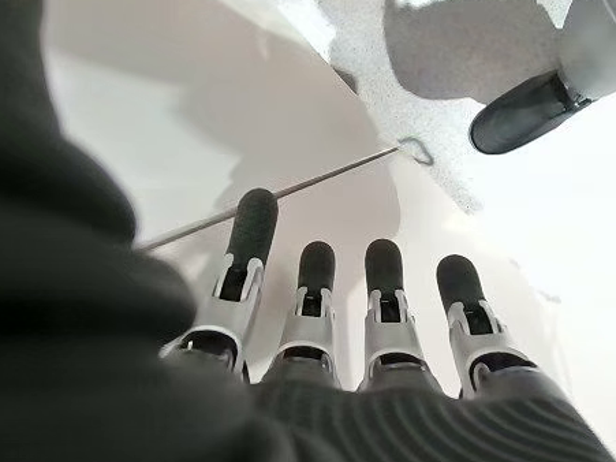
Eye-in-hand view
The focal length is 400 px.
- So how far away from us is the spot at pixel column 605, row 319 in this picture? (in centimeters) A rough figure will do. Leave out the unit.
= 49
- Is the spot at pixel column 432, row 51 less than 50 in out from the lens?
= Yes
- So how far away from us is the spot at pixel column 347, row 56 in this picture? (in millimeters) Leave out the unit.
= 530
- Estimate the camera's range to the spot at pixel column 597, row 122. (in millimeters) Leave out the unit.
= 463
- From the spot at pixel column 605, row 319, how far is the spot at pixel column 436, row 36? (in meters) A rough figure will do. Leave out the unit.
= 0.40
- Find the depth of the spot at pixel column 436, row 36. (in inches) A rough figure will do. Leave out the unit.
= 20
